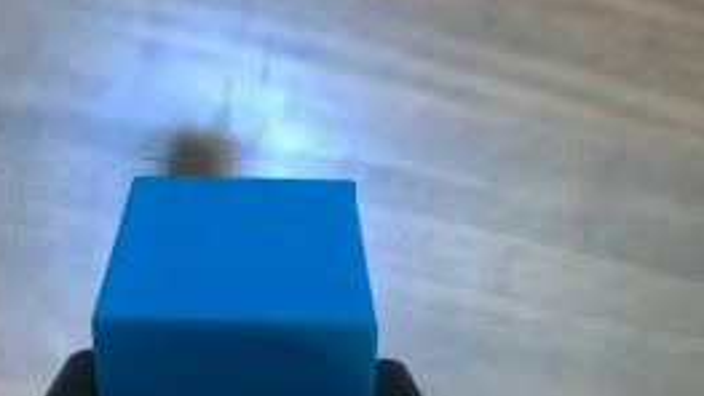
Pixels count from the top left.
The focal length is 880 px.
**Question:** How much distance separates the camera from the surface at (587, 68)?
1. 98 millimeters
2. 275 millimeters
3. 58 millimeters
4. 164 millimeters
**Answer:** 2

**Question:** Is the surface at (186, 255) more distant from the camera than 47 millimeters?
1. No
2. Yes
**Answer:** 2

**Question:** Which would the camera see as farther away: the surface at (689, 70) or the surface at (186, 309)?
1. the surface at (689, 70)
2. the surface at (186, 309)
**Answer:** 1

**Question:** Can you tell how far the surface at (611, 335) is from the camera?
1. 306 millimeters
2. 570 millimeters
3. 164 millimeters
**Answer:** 1

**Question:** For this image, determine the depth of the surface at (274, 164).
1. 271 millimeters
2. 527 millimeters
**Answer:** 1

